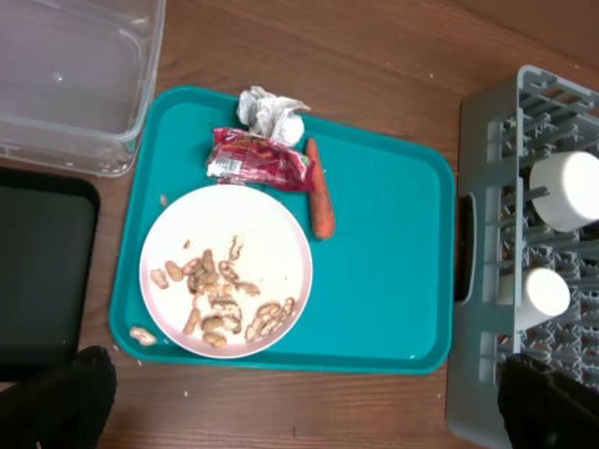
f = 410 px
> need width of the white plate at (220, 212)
To fit around the white plate at (220, 212), the fingers should spread 185 millimeters.
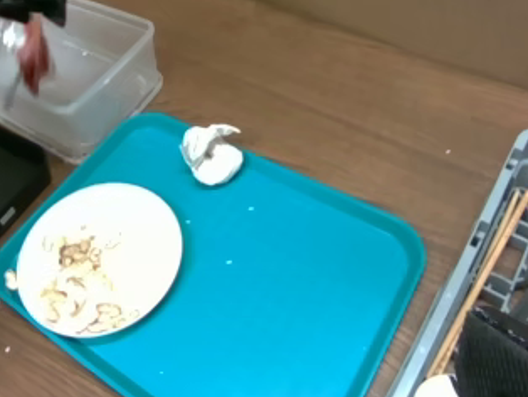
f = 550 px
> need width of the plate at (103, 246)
To fit around the plate at (103, 246), the fingers should spread 187 millimeters.
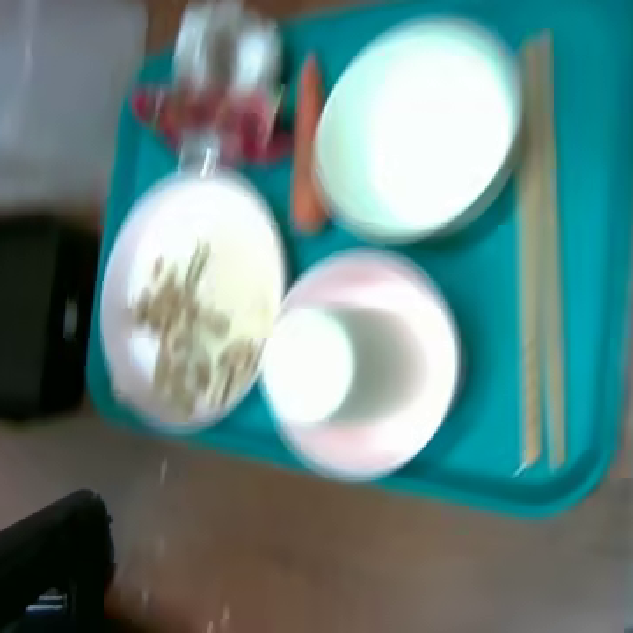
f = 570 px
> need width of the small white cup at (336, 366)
To fit around the small white cup at (336, 366), the fingers should spread 75 millimeters.
